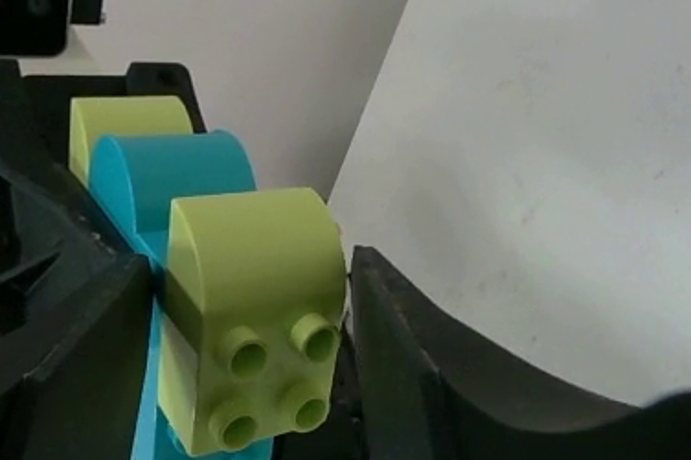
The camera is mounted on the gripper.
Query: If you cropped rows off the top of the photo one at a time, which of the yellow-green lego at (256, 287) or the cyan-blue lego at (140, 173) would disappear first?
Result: the cyan-blue lego
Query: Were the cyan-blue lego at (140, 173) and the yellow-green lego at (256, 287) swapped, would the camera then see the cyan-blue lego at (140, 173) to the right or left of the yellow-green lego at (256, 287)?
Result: right
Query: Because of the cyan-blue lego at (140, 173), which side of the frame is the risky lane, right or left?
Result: left
